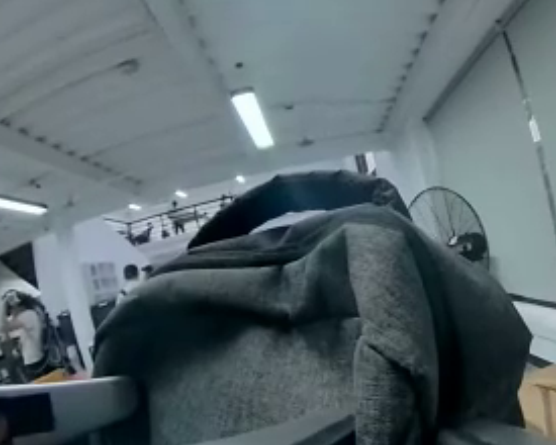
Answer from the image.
From the viewpoint of this photo, the spot at pixel (247,172) is 5.2 metres away.
The offset in depth of the spot at pixel (288,158) relative to the spot at pixel (330,57) is 2.0 metres.
The camera sees the spot at pixel (425,146) at a depth of 3.8 metres.
The distance between the camera and the spot at pixel (457,102) comes out to 2.9 metres.
Comparing how far the spot at pixel (371,17) and the spot at pixel (184,191) are from the camera, the nearer is the spot at pixel (371,17).
The estimated distance from the spot at pixel (425,146) to the spot at pixel (247,172) is 2.8 metres.
